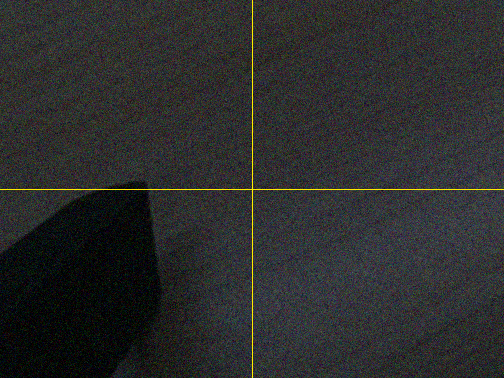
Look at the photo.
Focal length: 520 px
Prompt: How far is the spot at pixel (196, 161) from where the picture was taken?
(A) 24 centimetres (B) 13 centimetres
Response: (B) 13 centimetres

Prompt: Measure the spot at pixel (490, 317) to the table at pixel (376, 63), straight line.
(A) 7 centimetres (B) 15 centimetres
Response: (A) 7 centimetres

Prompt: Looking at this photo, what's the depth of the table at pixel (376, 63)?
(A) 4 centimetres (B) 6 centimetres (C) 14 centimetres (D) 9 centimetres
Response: (C) 14 centimetres

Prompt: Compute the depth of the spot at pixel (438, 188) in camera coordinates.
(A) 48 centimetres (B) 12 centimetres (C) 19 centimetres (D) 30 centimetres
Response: (B) 12 centimetres

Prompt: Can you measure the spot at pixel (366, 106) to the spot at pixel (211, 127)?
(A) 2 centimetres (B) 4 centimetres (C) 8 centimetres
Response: (B) 4 centimetres

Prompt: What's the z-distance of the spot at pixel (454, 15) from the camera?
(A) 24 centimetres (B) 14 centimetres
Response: (B) 14 centimetres

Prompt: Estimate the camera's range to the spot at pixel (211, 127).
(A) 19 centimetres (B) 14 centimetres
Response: (B) 14 centimetres

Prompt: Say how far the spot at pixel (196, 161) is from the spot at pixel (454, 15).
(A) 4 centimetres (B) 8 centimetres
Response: (B) 8 centimetres

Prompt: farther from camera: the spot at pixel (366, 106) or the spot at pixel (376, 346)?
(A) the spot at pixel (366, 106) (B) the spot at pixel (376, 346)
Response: (A) the spot at pixel (366, 106)

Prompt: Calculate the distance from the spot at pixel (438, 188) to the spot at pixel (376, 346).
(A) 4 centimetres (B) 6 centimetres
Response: (A) 4 centimetres

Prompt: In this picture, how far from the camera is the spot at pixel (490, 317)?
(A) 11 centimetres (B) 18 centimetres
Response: (A) 11 centimetres

